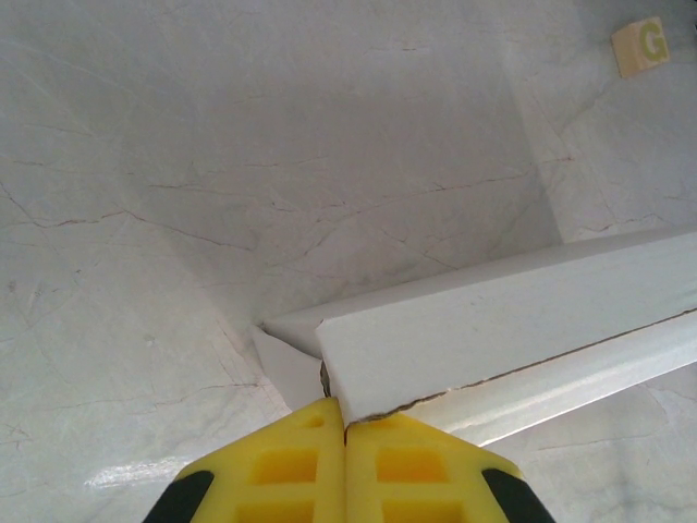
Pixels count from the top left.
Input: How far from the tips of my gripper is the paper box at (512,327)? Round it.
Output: Around 5 centimeters
